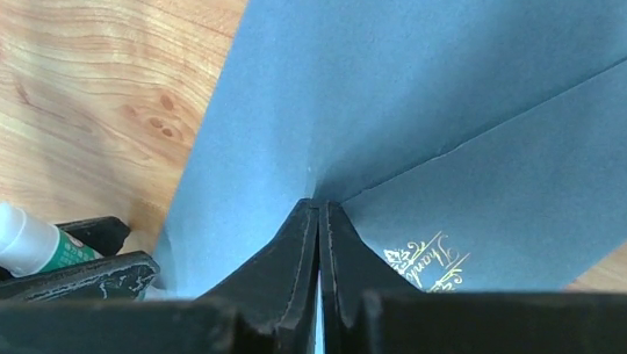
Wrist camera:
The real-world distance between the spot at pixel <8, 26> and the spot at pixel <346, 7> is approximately 14.1 centimetres.
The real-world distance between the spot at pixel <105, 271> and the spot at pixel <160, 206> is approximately 3.1 centimetres.
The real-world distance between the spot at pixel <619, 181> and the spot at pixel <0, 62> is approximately 21.9 centimetres.
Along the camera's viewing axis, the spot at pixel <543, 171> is 11.5 centimetres out.
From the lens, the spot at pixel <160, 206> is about 19.3 centimetres away.
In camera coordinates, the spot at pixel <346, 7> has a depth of 11.9 centimetres.
